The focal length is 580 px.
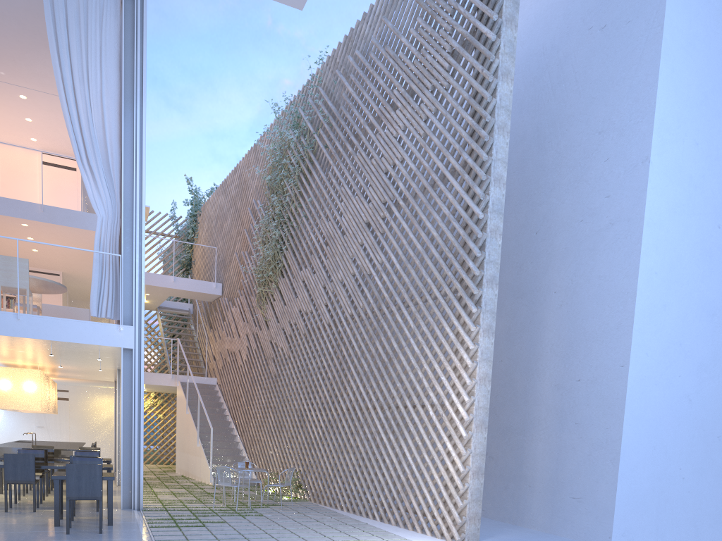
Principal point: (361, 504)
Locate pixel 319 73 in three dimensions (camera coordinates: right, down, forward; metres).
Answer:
(-0.38, -4.01, 5.40)

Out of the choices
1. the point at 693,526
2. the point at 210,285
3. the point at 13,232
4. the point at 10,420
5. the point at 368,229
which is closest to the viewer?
the point at 693,526

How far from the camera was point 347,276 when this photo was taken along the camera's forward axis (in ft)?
16.4

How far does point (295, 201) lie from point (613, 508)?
4390mm

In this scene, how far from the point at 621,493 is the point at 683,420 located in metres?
0.73

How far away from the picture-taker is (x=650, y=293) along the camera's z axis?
3.75m

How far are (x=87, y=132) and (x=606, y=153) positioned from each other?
366cm

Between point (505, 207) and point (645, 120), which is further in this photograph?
point (505, 207)

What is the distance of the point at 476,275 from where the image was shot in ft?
12.0

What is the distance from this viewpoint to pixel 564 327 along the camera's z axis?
4.29 metres

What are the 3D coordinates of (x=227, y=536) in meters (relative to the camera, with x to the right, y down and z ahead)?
(-0.83, 0.20, 3.59)

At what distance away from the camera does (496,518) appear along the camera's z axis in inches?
199

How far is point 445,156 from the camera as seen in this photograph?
383 centimetres

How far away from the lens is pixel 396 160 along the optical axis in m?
4.33

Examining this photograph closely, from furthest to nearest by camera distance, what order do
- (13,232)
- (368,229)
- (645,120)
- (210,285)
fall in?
(210,285)
(13,232)
(368,229)
(645,120)

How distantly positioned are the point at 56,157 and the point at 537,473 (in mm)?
6543

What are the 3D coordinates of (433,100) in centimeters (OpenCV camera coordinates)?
(49, -273, 392)

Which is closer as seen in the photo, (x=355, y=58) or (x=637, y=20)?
(x=637, y=20)

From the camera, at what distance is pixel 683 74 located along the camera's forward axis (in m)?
3.64

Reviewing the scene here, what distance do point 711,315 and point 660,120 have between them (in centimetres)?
128

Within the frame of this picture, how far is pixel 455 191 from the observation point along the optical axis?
384cm

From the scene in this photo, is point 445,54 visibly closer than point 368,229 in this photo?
Yes

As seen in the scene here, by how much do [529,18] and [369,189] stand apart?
187 cm
